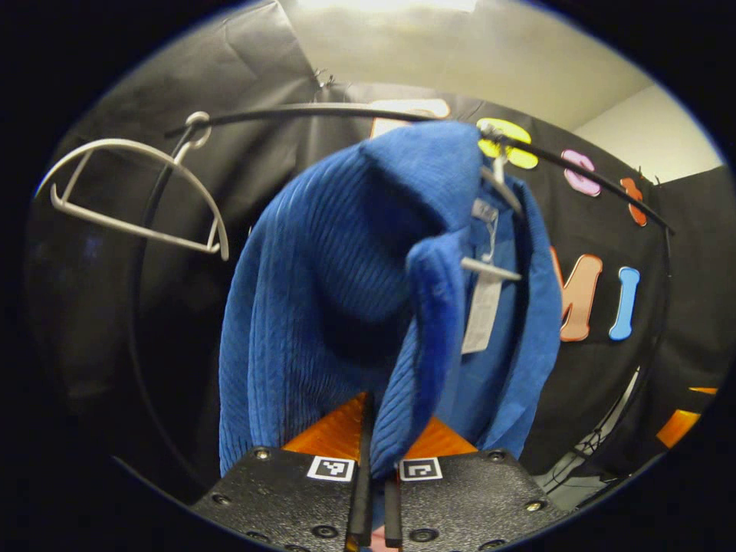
Which is nearest the camera out of pixel (458, 99) and pixel (266, 143)?
pixel (266, 143)

Can you tell how much farther the camera is from pixel (210, 381) than from pixel (340, 189)? Answer in cm. Leave out the unit.
38.6

For this image, is the camera closer to pixel (563, 272) or not, when compared with pixel (469, 314)?
nope

What's the distance to pixel (362, 211) from the camera position? Answer in cm. Leave out the unit.
9.7

